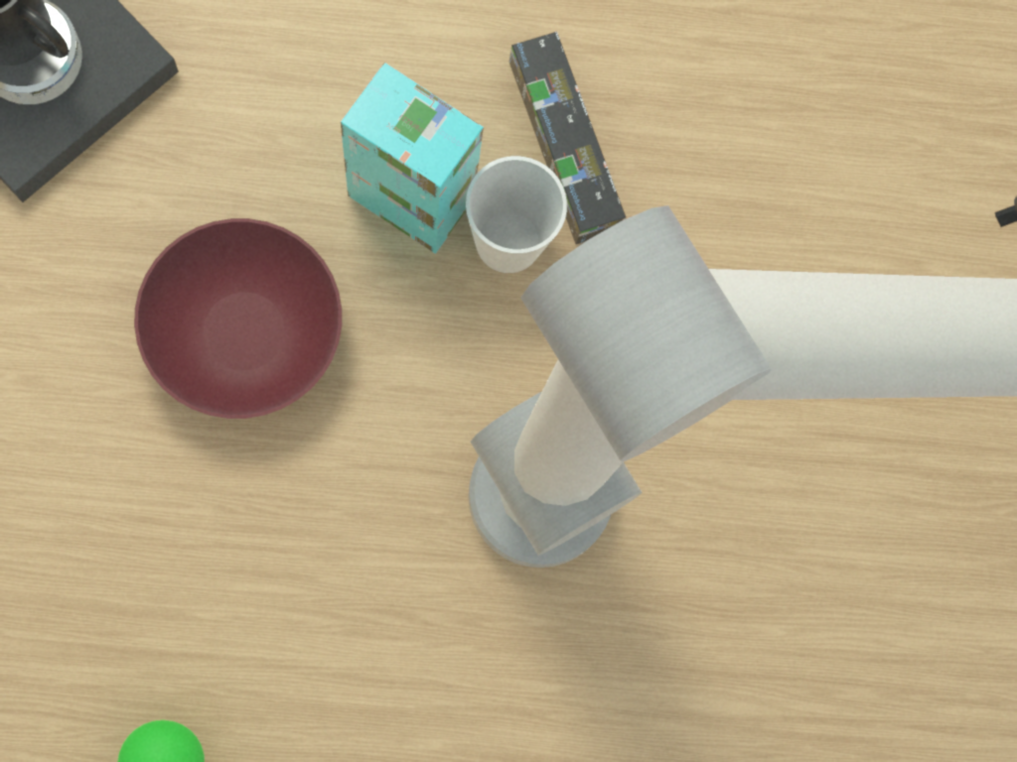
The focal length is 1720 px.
The z-distance from the camera to the bowl at (237, 318) is 1.4 metres.
The box at (409, 157) has a depth from the camera of 1.3 metres.
From the viewpoint of this photo, the surface at (976, 734) is 1.4 metres away.
Going straight from the cup at (514, 211) to the surface at (172, 314) covers 0.3 metres.
From the lens, the cup at (514, 211) is about 1.5 metres away.
The estimated distance from the mug at (28, 32) to the bowl at (237, 318) is 0.3 metres.
From the surface at (976, 734) to the surface at (345, 127) it is 0.7 metres.
